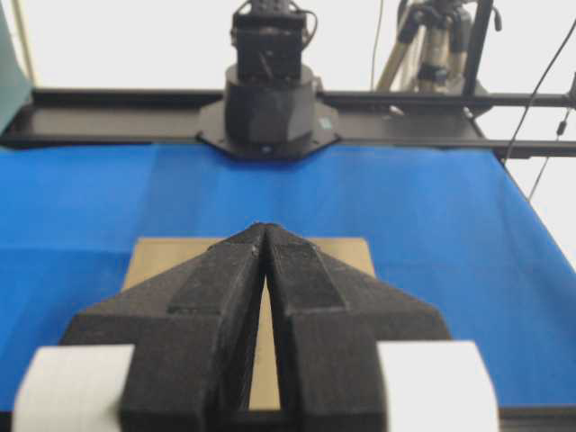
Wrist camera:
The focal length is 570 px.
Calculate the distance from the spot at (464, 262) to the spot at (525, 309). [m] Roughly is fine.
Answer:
About 0.08 m.
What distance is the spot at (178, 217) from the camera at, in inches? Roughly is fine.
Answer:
The spot at (178, 217) sits about 24 in away.
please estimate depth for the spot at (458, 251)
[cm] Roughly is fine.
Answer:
The spot at (458, 251) sits about 58 cm away.
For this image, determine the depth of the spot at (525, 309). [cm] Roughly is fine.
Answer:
Approximately 50 cm.
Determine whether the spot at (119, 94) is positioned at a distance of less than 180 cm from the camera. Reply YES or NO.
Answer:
YES
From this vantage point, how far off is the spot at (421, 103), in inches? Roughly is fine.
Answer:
The camera is 36 in from the spot at (421, 103).
